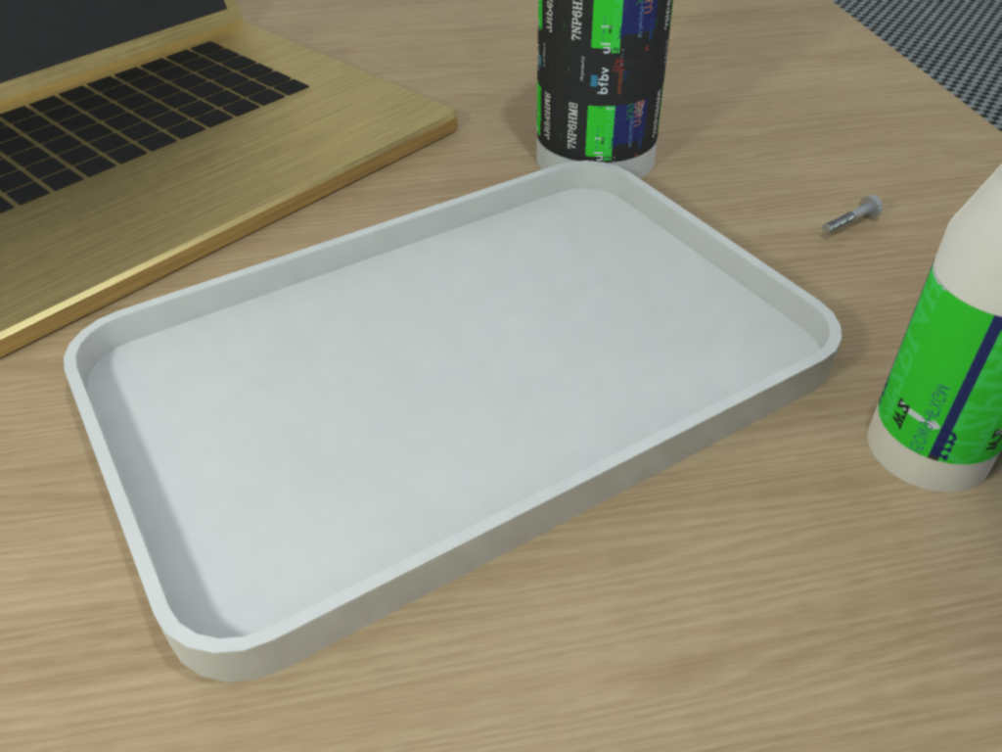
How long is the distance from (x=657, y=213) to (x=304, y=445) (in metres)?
0.216

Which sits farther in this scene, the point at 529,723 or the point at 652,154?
the point at 652,154

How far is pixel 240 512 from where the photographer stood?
30.7 cm

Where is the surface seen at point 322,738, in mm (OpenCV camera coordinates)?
(-52, 105, 249)

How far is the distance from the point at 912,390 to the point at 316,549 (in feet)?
0.694

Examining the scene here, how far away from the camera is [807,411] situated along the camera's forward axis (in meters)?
0.343

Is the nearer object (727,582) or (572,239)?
(727,582)

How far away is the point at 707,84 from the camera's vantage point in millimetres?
566

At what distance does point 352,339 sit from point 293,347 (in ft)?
0.084

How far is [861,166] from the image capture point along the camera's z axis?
484 millimetres

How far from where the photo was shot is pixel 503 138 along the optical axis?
51.6 centimetres

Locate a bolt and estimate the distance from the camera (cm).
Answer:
[864, 210], 43.7 cm

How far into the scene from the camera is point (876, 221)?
44.3 cm

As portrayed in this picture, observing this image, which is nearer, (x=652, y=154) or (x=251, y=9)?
(x=652, y=154)

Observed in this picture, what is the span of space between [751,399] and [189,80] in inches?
16.55

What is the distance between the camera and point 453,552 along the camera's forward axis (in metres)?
0.278

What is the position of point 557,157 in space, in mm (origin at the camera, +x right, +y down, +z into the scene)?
(31, -119, 470)

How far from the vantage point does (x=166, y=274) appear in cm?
41.6
